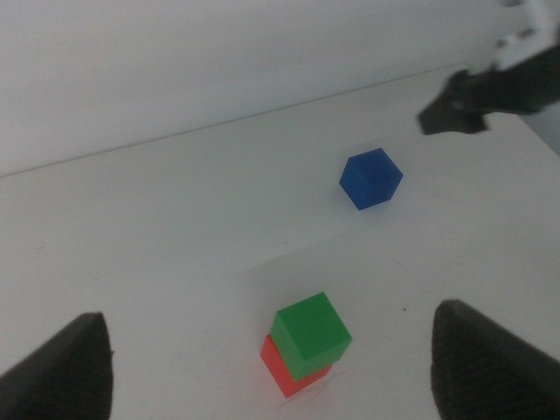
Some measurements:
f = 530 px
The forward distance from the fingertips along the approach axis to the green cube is 289 millimetres.
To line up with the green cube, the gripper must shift right.
